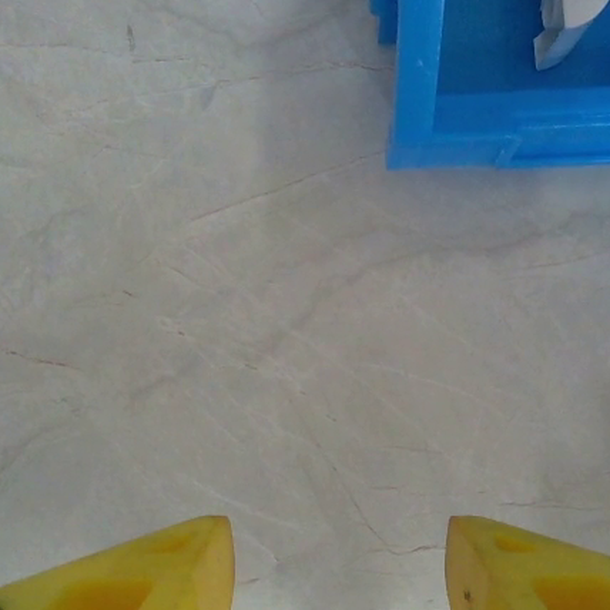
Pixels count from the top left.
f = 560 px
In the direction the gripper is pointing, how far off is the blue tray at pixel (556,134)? 12.7 cm
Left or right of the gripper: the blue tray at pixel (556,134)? right
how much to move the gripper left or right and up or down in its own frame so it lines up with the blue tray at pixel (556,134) 7.3 cm right, 5.1 cm up
